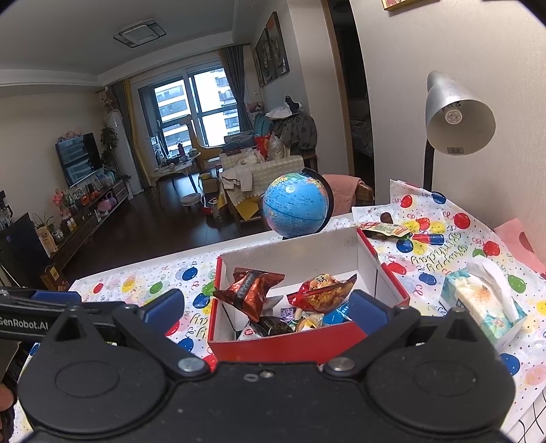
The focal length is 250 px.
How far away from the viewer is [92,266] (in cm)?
225.6

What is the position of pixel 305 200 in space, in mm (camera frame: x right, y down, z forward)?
(71, -59, 476)

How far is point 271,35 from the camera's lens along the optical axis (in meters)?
2.220

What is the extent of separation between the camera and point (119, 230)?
2985mm

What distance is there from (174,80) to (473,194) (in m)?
5.093

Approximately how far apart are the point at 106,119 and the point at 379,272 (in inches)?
206.26

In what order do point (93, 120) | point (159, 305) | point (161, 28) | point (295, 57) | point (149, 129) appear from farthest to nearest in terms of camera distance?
point (149, 129), point (93, 120), point (161, 28), point (295, 57), point (159, 305)

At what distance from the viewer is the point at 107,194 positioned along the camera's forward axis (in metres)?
3.477

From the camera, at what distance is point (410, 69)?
0.671 meters

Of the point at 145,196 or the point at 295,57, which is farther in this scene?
the point at 145,196

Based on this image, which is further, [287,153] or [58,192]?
[58,192]

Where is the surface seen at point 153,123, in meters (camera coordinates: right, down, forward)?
(-2.278, -2.163, 4.343)

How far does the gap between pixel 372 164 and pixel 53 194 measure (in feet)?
14.275

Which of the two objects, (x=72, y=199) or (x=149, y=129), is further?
(x=149, y=129)

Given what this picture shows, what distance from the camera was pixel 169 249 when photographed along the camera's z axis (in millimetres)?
2319

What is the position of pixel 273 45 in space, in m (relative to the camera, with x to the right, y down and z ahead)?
(0.057, -2.117, 2.313)

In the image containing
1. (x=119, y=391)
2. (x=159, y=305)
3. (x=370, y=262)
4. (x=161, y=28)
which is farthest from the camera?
(x=161, y=28)

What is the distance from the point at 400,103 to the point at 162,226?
2710 mm

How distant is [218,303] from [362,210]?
0.534 m

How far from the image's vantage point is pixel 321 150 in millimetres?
2125

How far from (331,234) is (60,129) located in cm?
410.8

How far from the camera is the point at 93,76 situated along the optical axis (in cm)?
309.8

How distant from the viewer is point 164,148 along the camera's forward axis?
4585 millimetres
